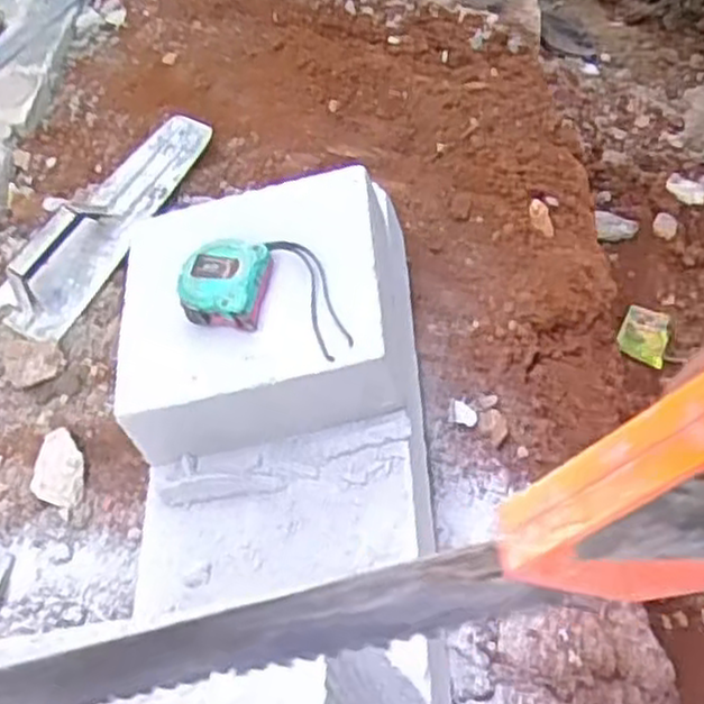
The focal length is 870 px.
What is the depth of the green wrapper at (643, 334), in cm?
159.1
